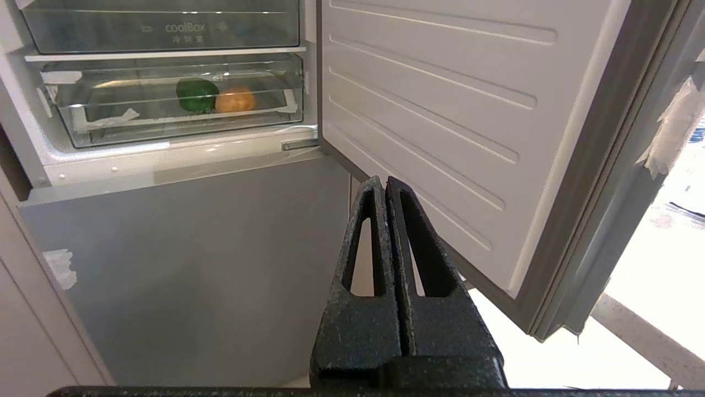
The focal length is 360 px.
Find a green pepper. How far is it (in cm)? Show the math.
Pixel: (196, 91)
Endpoints: (192, 112), (200, 78)
Size in pixels = √((200 - 192)² + (112 - 78)²) = 35 px
Physical size ≈ 6.9 cm
Depth = focal length × physical size / size in pixels = 360 × 6.9 / 35 = 71.0 cm
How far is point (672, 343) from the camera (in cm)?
32.4
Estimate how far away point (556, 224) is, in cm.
31.7
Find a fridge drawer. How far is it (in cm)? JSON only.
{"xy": [77, 25], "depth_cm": 57.1}
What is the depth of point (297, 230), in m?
0.833
